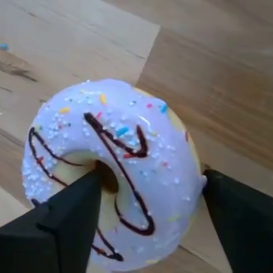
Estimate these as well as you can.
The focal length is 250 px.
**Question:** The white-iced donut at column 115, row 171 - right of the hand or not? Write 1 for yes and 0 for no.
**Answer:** 0

